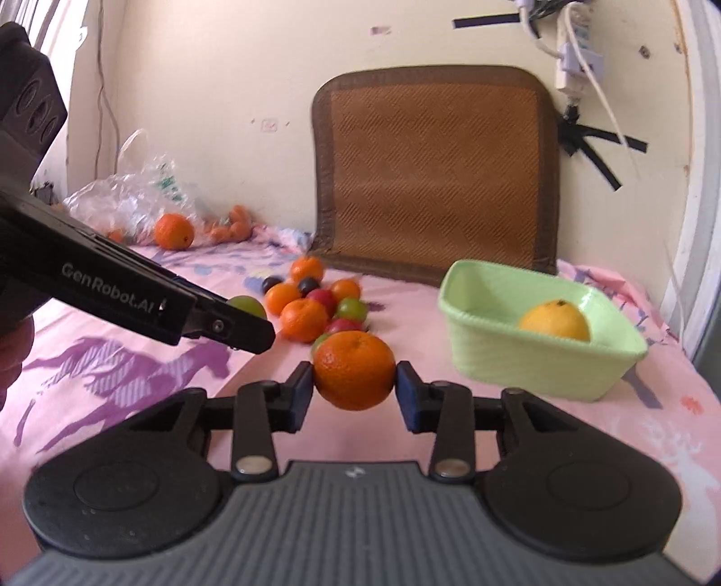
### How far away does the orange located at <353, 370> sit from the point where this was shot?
121 mm

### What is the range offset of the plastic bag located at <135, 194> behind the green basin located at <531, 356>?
332 mm

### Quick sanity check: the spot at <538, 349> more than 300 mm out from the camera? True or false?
false

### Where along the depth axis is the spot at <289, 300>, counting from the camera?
299 mm

